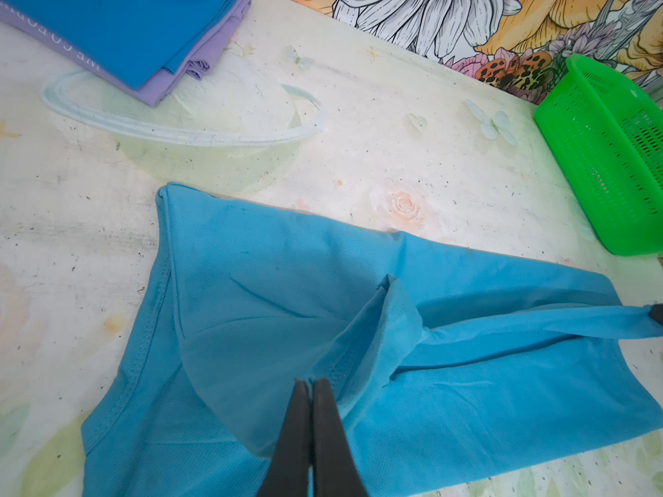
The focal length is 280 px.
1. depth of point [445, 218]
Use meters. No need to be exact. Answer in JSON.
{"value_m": 0.37}
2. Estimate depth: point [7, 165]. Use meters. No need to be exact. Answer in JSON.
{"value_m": 0.19}
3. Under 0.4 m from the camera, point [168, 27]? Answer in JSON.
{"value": true}
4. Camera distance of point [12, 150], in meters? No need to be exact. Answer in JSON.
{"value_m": 0.20}
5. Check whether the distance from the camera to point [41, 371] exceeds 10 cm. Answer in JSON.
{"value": true}
